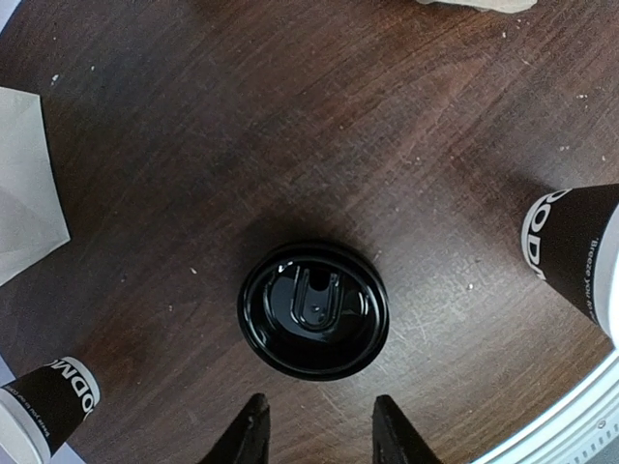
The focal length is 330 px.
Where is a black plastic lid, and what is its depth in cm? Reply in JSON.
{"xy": [314, 313], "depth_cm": 20.0}
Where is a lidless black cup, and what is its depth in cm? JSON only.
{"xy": [571, 229], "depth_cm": 13.1}
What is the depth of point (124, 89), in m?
0.21
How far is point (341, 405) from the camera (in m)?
0.23
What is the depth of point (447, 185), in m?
0.20
